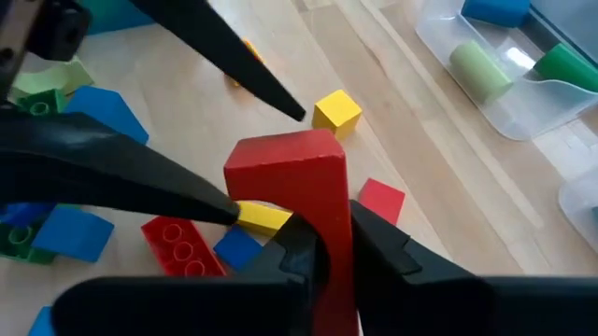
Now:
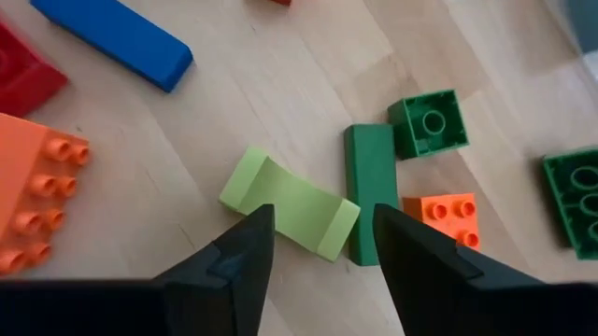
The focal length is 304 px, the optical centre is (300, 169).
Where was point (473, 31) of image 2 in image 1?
[529, 264]
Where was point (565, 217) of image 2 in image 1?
out of view
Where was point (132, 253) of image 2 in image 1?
out of view
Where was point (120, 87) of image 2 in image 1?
hidden
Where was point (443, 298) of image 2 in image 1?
on the gripper
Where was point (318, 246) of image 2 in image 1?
out of view
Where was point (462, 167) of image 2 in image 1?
out of view
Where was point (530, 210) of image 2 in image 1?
out of view
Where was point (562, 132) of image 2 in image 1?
out of view
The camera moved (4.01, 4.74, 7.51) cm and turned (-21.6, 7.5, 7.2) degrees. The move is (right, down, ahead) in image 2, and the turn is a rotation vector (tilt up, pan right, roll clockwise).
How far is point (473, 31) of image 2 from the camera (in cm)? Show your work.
In image 1: (529, 264)
Lens distortion: small
With the camera's turn undone = (529, 264) rotated by (21.6, -7.5, -7.2) degrees = (469, 120)
Shift in y = 120 - 31 = 89 px
Pixels from centre = 120 - 169 = -49 px
Depth = (focal length · move down - pixels from centre · move ahead) / shift = (304 · 4.74 - (-49) · 7.51) / 89 = (1440.96 - (-367.99)) / 89 = 1808.95 / 89 = 20.3 cm
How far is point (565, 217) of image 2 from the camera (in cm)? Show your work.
In image 1: out of view, so can't triangulate
Depth ≈ 18.2 cm
